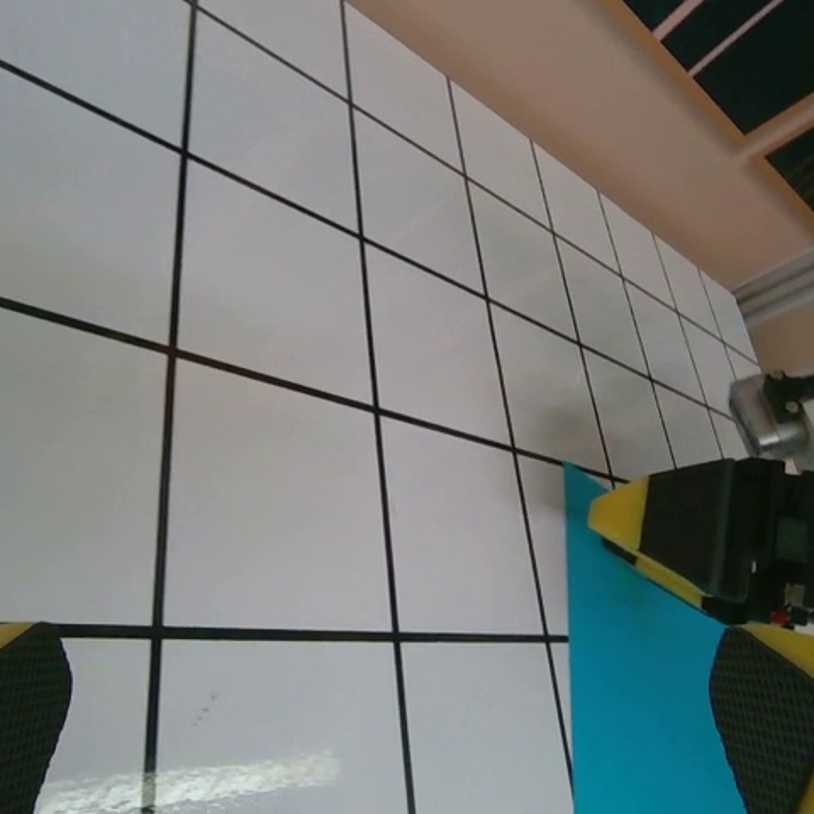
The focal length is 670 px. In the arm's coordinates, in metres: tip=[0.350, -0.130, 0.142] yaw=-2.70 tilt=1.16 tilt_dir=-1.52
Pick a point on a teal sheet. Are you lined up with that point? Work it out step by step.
Teal sheet: pixel (638, 713)
Spot straight below the gripper: (59, 732)
Error right in the picture ≈ 0.294 m
Error up in the picture ≈ 0.032 m
Picture right, in the arm's axes = (cos(yaw), sin(yaw)) = (cos(-2.70), sin(-2.70)) = (-0.904, -0.427)
Picture up, in the arm's axes = (-sin(yaw), cos(yaw)) = (0.427, -0.904)
Move = error right × picture right + error up × picture up = 0.294 × (-0.904, -0.427) + 0.032 × (0.427, -0.904) = (-0.252, -0.154) m
Goal = tip + move = (0.350, -0.130) + (-0.252, -0.154) = (0.098, -0.284) m
Length of the move = √((-0.252)² + (-0.154)²) = 0.295 m
Lined up (within 0.02 m)? 0.295 ≥ 0.02, so no
